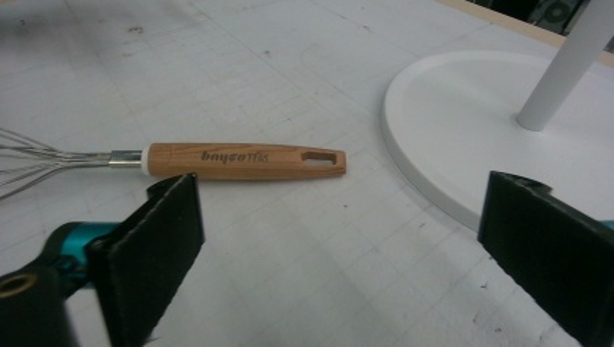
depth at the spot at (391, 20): 0.358m.
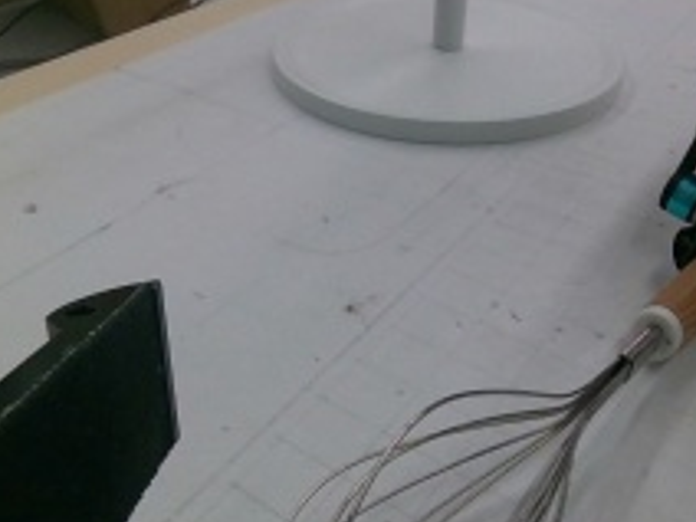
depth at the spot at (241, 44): 0.469m.
